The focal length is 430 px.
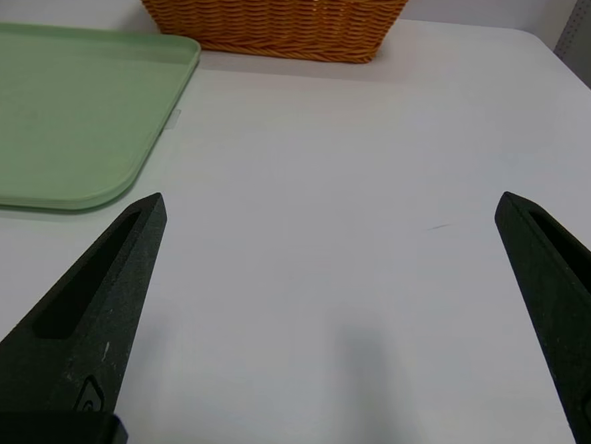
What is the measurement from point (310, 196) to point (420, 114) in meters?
0.156

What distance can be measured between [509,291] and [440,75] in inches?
11.09

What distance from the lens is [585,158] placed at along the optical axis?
342 mm

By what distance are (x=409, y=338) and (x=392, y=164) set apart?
0.148 metres

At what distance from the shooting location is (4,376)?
0.064 metres

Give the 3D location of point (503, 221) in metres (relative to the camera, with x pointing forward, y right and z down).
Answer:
(0.116, 0.056, 0.000)

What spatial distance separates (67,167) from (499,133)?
333 millimetres

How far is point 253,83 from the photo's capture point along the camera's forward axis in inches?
15.71

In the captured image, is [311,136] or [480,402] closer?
[480,402]

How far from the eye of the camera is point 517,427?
180mm

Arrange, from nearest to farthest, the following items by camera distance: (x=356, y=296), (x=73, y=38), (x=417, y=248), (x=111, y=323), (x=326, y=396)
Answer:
(x=111, y=323), (x=326, y=396), (x=356, y=296), (x=417, y=248), (x=73, y=38)

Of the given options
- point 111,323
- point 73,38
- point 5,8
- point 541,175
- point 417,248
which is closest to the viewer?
point 111,323

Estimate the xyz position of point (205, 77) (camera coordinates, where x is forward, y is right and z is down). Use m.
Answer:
(0.402, -0.084, -0.134)

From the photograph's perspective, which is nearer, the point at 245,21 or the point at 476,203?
the point at 476,203

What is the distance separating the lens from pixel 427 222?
27.3cm

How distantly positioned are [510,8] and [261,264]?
0.531 m

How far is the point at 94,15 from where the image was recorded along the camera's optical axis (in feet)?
1.658

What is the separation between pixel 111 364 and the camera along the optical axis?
0.084 metres

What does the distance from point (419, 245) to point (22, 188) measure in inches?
9.70

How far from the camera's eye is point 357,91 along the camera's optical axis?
0.402 meters

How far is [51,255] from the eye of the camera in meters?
0.232

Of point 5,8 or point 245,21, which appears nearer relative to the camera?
point 245,21

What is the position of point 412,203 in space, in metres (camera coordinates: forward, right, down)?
(0.286, 0.077, -0.012)
